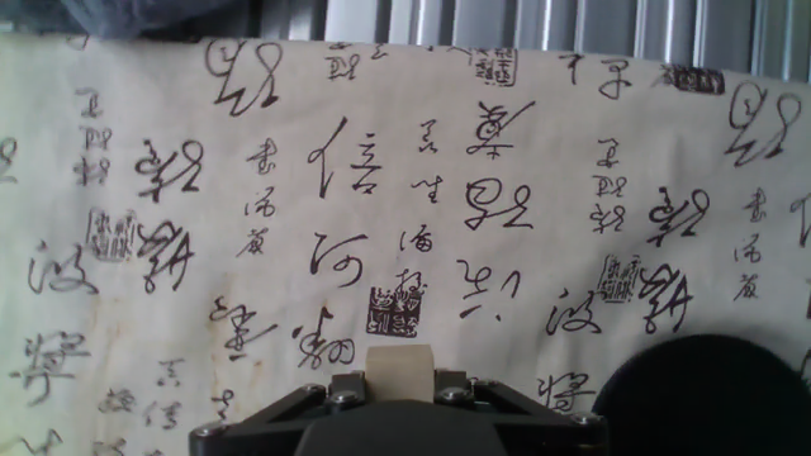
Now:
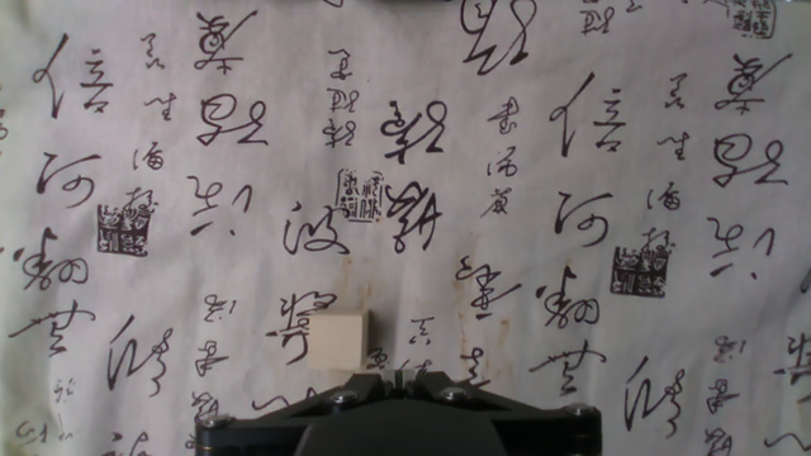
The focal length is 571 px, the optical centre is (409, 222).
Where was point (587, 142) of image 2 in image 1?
[344, 184]
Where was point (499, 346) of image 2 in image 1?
[251, 388]
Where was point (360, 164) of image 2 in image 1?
[112, 202]
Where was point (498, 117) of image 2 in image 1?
[257, 157]
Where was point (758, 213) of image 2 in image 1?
[505, 256]
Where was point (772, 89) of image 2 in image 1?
[518, 135]
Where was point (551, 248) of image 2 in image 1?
[307, 289]
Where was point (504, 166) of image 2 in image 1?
[262, 206]
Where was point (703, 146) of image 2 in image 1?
[456, 189]
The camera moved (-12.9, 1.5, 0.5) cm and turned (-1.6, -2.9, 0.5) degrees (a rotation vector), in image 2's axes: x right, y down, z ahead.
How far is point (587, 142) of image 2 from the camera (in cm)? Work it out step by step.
Match in image 1: (344, 184)
Lens distortion: small
Corrected for the turn = (344, 184) rotated by (1.6, 2.9, -0.5) degrees = (373, 169)
Disparity in x = 373 - 587 = -214 px
Pixels from centre = 373 - 409 = -36 px
Depth = (focal length * move right - pixels from centre * move ahead) / disparity = (571 * (-12.9) - (-36) * 0.5) / (-214) = (-7365.9 - (-18)) / (-214) = -7347.9 / (-214) = 34.3 cm
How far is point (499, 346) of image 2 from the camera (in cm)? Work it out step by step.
Match in image 1: (251, 388)
Lens distortion: small
Corrected for the turn = (251, 388) rotated by (1.6, 2.9, -0.5) degrees = (284, 370)
Disparity in x = 284 - 499 = -215 px
Pixels from centre = 284 - 409 = -125 px
Depth = (focal length * move right - pixels from centre * move ahead) / disparity = (571 * (-12.9) - (-125) * 0.5) / (-215) = (-7365.9 - (-62.5)) / (-215) = -7303.4 / (-215) = 34.0 cm
